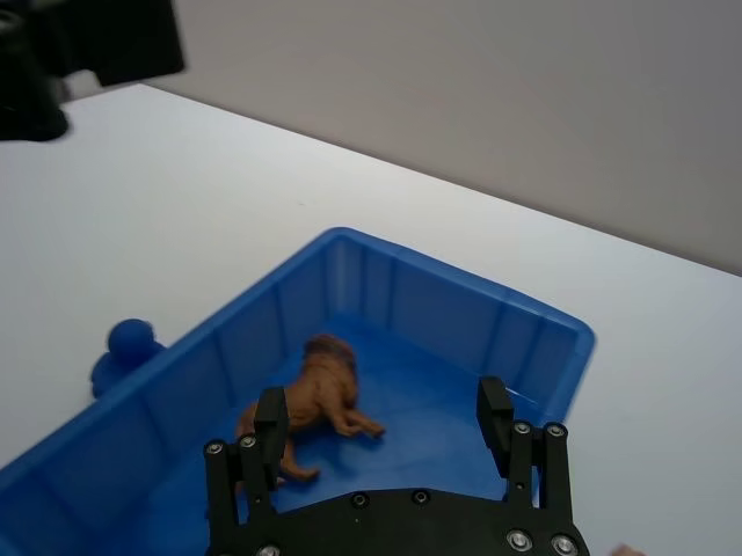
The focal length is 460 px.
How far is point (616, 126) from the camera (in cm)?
40.6
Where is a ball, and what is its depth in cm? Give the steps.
Position in the image: (129, 343)
Edges: (90, 373), (152, 328)
Size in the image = sqrt((152 - 90)^2 + (373 - 328)^2) = 77 px
True size ≈ 4.5 cm
Distance = focal length * true size / size in the image = 460 * 4.5 / 77 = 26.9 cm
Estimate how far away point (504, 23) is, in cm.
41.5
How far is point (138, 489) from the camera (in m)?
0.233
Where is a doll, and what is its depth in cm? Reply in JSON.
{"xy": [321, 386], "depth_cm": 25.7}
